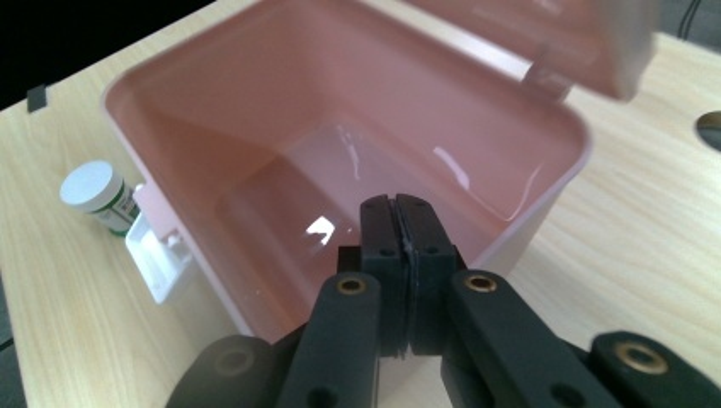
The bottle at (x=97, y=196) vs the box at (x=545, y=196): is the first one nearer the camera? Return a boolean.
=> false
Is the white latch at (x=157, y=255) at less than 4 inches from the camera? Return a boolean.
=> false
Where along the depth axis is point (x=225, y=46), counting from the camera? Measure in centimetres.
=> Close to 24.1 centimetres.
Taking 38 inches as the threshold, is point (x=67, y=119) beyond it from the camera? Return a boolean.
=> false
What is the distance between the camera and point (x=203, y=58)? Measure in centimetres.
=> Estimated at 23.7 centimetres.
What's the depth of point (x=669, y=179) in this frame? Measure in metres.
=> It's roughly 0.270 metres from the lens.
